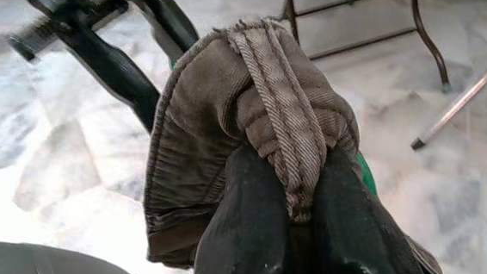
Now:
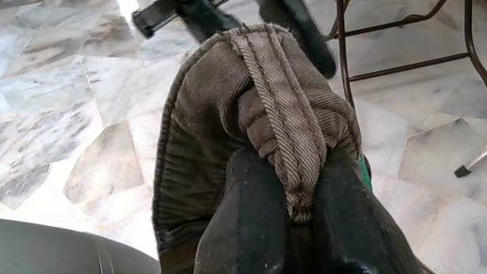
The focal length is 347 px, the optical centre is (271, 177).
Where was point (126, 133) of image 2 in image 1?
[77, 132]
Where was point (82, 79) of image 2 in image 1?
[22, 78]
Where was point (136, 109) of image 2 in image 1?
[85, 106]
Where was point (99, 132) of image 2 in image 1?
[47, 133]
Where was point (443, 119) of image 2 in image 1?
[397, 94]
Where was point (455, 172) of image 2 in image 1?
[411, 146]
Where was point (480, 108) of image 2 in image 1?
[431, 82]
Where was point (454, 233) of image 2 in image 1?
[414, 205]
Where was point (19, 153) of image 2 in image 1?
out of view
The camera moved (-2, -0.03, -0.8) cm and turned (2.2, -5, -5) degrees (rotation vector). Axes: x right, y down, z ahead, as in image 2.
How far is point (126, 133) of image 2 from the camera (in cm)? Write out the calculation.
In image 1: (77, 132)
Lens distortion: small
Without the rotation = (77, 132) rotated by (-2.2, 5, 5) degrees = (120, 132)
Parallax in x = 120 − 126 = -6 px, too small to triangulate
Estimated depth ≈ 124.2 cm
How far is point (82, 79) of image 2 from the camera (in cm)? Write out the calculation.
In image 1: (22, 78)
Lens distortion: small
Without the rotation = (22, 78) rotated by (-2.2, 5, 5) degrees = (76, 79)
Parallax in x = 76 − 82 = -6 px, too small to triangulate
Estimated depth ≈ 148.9 cm
